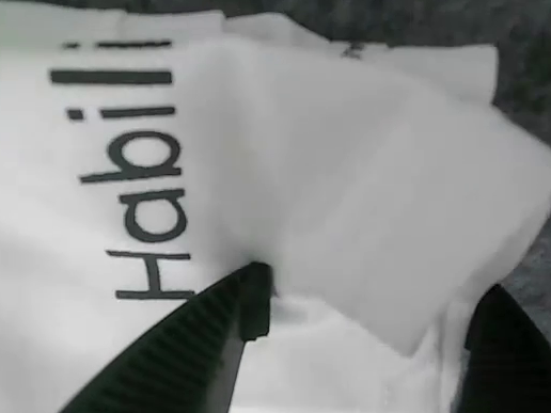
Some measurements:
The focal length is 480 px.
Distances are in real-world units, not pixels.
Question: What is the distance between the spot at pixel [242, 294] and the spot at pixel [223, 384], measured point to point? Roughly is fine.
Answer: About 0.03 m.

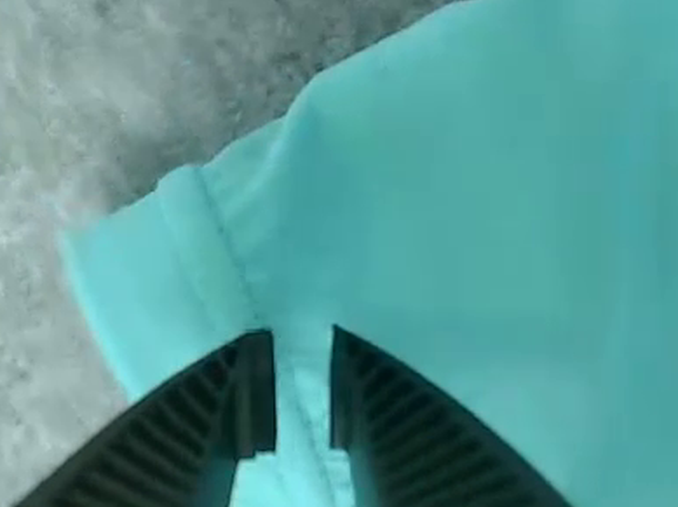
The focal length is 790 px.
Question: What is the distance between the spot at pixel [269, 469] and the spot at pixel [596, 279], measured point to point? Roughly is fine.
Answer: About 0.07 m.

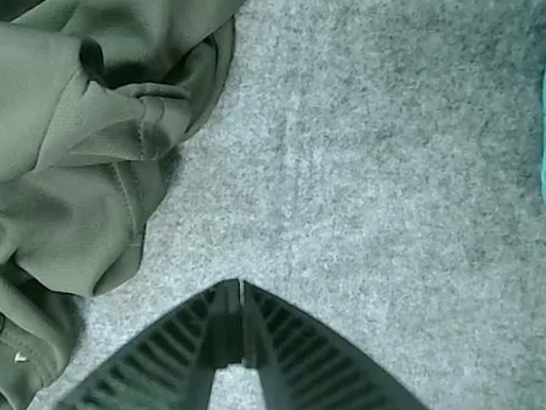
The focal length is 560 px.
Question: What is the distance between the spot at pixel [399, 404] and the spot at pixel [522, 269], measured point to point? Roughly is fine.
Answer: About 0.13 m.

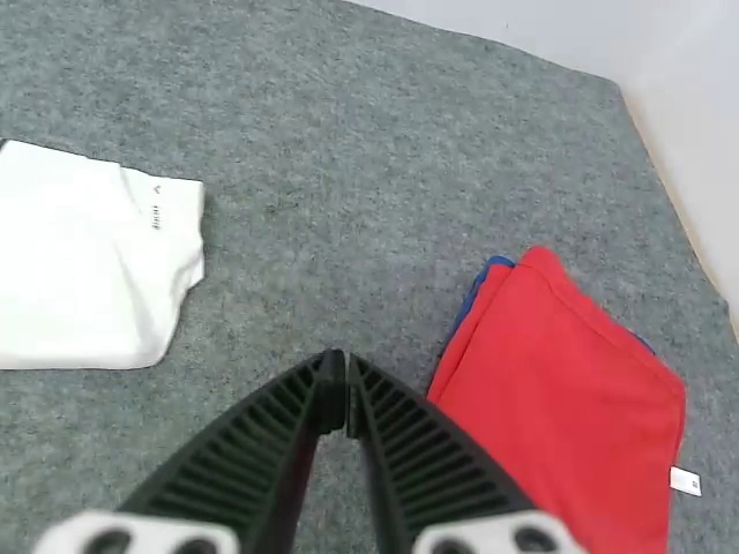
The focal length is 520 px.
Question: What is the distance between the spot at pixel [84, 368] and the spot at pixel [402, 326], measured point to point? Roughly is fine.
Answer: About 0.18 m.

